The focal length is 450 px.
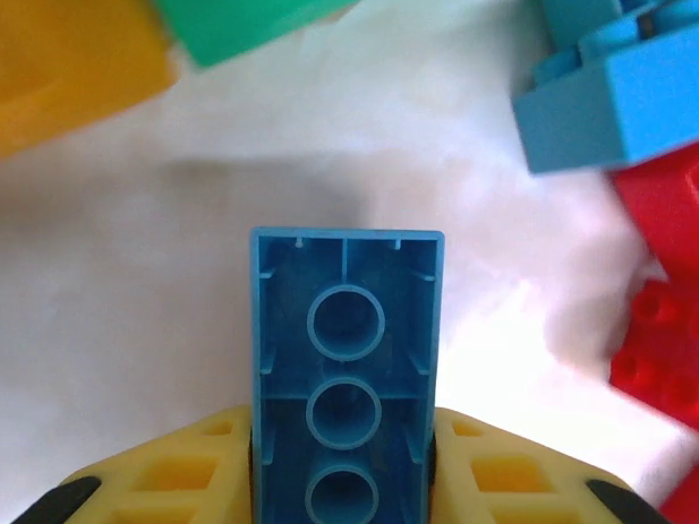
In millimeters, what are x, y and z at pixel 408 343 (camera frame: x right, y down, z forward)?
(11, 16, 85)

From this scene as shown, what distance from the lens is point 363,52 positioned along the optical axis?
101 mm

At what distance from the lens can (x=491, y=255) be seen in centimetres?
11.2

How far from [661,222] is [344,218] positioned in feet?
0.24

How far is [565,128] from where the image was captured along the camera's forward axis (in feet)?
0.30

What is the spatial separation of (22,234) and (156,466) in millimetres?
62

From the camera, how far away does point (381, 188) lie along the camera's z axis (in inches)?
4.15

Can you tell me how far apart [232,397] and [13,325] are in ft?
0.17

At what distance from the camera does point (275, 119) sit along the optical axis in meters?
0.10

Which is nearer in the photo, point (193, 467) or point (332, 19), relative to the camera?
point (193, 467)

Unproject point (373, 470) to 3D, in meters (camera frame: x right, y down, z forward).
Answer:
(0.005, 0.040, 0.085)

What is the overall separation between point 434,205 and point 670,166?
0.05 m

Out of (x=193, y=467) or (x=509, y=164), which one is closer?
(x=193, y=467)

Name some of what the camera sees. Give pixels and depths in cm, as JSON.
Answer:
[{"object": "counter", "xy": [119, 289], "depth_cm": 9.8}, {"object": "loose blue bricks", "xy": [617, 96], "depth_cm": 7.9}, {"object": "loose red bricks", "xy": [668, 289], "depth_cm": 11.1}, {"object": "blue brick", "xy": [346, 323], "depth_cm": 8.5}]

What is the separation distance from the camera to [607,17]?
0.284 ft

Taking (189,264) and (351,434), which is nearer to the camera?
(351,434)

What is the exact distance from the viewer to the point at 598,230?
116 millimetres

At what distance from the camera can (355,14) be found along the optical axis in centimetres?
10.0
